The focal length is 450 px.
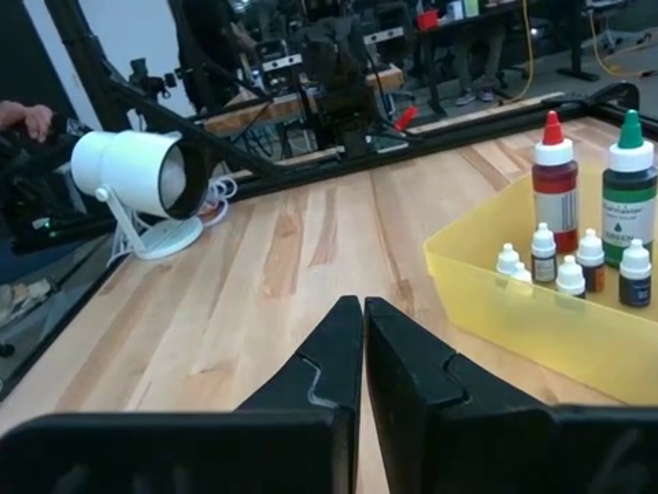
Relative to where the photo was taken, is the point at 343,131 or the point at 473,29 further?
the point at 473,29

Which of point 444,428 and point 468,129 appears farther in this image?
point 468,129

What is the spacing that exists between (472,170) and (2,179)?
74.9 cm

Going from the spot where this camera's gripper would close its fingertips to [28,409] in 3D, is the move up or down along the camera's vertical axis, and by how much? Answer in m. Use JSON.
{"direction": "down", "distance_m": 0.123}

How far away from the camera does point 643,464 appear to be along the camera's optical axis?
0.035m

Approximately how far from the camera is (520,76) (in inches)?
174.81

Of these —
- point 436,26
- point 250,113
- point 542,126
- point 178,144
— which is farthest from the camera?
point 436,26

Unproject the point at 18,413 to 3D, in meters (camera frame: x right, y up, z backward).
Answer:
(-0.269, -0.144, -0.381)

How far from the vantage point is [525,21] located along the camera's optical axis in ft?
12.129

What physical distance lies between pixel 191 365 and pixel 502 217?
29.4cm

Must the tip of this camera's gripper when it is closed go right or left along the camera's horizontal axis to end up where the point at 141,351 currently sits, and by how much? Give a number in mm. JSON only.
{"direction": "left", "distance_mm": 187}

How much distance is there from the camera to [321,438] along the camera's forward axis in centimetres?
3.4

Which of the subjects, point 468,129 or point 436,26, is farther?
point 436,26

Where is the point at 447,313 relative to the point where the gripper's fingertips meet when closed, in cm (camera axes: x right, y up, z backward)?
(8.1, -3.3, -23.3)

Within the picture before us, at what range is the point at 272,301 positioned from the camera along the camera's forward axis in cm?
44.4

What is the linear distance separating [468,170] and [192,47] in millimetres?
1436

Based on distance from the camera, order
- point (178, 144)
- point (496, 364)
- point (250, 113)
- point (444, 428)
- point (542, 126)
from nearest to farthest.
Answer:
point (444, 428) → point (496, 364) → point (178, 144) → point (542, 126) → point (250, 113)

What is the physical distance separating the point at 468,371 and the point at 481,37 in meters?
4.336

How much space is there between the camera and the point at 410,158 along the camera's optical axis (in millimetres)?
726

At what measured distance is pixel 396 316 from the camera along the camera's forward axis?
9.3 cm

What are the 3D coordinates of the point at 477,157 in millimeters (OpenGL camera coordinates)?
(219, 132, -655)

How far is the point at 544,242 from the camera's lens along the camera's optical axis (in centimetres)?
34.7

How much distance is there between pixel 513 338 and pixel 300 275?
0.786 feet

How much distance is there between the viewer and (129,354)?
421 mm

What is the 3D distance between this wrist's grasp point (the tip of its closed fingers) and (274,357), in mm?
272

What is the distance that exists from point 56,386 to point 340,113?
1.725ft

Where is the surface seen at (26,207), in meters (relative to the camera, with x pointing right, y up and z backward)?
(-0.535, 0.069, -0.780)
